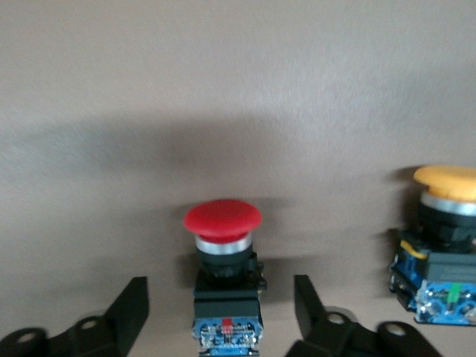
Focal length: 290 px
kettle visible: False.
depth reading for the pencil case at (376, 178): No pencil case in view.
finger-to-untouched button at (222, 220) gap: 4.7 centimeters.
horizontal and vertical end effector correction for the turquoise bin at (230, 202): Not visible.
